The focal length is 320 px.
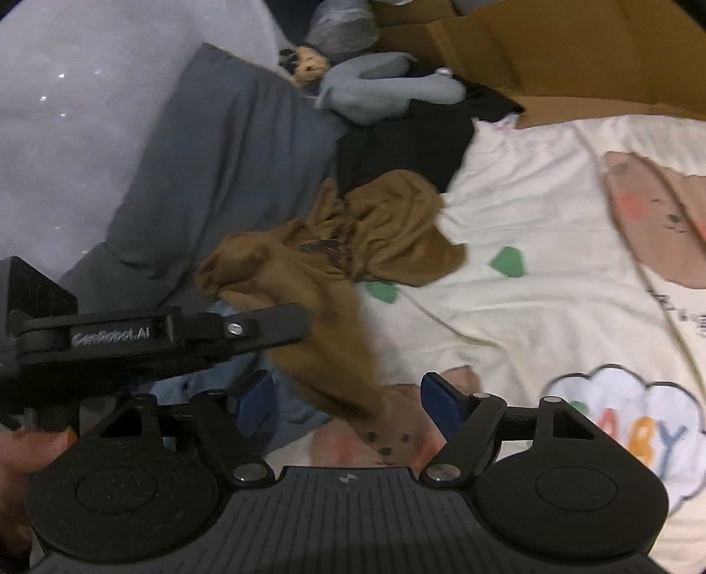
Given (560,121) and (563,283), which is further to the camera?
(560,121)

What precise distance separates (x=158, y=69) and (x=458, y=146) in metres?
0.594

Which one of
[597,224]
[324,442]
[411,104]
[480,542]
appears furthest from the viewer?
[411,104]

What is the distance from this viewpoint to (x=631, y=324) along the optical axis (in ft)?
0.691

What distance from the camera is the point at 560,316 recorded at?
272 mm

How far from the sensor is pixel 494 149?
0.443 metres

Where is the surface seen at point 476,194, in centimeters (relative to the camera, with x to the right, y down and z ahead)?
(18.2, -15.2, 43.0)

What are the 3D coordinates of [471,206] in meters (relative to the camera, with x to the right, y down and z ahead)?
(0.170, -0.132, 0.428)

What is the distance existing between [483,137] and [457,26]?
363 mm

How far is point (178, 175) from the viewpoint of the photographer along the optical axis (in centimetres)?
48.5

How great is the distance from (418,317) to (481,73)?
0.638 metres

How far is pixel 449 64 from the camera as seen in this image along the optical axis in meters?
0.621

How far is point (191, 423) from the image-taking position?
0.076m

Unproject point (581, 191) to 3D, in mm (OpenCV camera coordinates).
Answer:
(286, -134, 317)

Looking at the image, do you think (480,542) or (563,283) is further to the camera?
(563,283)

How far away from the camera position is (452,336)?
1.211 feet

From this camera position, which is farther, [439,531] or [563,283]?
[563,283]

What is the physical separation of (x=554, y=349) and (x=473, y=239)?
7.50 inches

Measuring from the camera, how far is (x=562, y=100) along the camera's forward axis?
1.471 feet

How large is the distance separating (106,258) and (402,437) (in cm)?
54.7

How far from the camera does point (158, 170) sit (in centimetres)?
47.0

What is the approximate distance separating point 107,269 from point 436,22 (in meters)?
0.850

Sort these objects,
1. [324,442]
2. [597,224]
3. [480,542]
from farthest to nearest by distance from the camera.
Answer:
[324,442] → [597,224] → [480,542]
